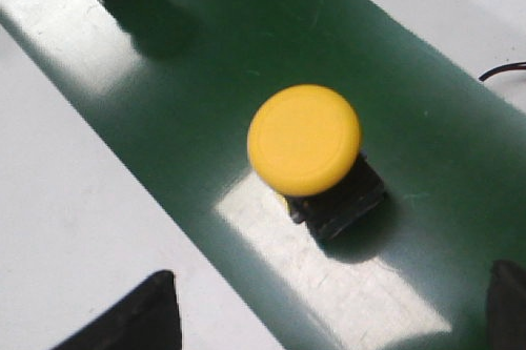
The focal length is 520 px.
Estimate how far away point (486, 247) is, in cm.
21.7
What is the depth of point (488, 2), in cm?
33.2
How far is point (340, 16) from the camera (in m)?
0.27
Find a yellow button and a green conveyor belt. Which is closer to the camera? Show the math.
Yellow button: pixel (304, 139), depth ≈ 17.2 cm
Green conveyor belt: pixel (229, 19), depth ≈ 28.0 cm
Comparison: 17.2 < 28.0
Answer: yellow button
